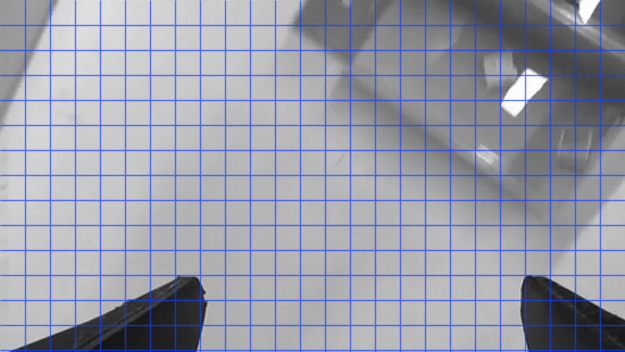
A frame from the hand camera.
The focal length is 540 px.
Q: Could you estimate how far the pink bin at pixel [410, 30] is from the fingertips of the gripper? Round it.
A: Looks like 22 cm.
